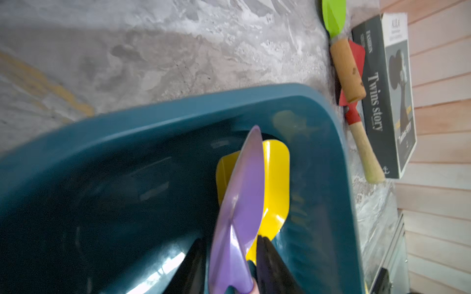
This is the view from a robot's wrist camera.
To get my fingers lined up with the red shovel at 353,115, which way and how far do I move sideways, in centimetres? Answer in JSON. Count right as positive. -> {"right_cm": 19.3}
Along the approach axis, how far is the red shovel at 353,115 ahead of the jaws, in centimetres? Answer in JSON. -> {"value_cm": 19.3}
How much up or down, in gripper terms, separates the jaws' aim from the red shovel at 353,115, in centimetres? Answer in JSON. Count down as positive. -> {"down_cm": -1.6}
